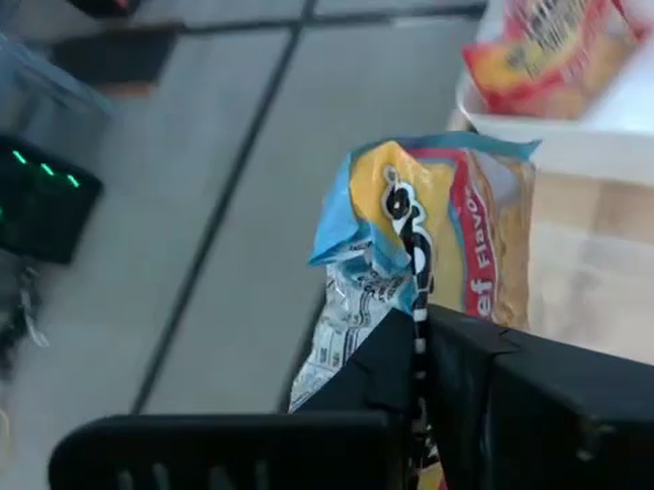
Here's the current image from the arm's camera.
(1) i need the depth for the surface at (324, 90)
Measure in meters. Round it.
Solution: Around 1.68m.
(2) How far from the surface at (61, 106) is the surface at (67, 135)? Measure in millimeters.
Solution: They're about 145mm apart.
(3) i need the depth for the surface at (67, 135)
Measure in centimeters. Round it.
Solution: About 245cm.
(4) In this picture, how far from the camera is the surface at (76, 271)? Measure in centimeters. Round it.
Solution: About 214cm from the camera.
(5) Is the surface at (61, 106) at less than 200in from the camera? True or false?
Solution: true
